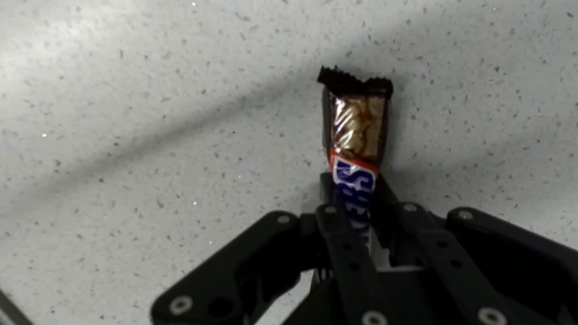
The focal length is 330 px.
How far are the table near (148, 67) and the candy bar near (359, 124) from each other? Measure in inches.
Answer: 3.9
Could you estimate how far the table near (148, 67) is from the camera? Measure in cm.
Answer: 15.3
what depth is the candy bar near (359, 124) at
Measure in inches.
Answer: 5.6
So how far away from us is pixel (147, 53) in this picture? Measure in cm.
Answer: 15.1
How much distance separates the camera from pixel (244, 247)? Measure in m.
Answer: 0.104
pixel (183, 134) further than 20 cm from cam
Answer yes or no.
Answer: No
